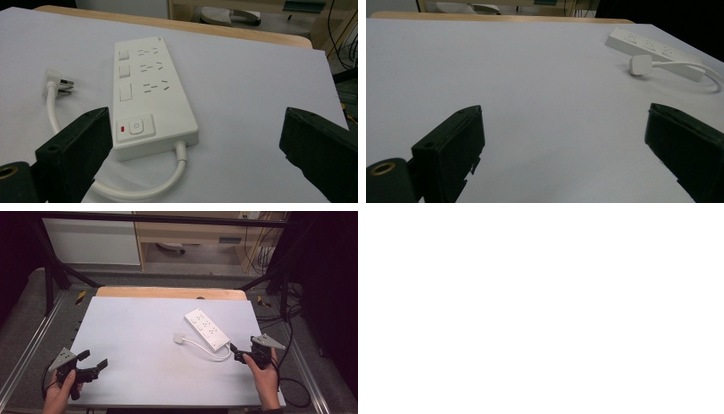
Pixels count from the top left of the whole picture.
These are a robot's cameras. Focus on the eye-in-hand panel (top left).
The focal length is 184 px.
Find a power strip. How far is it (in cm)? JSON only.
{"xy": [148, 97], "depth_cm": 21.5}
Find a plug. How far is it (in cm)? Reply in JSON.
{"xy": [56, 83], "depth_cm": 23.7}
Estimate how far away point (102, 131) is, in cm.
8.2
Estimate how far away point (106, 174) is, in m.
0.176
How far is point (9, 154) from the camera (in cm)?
19.5
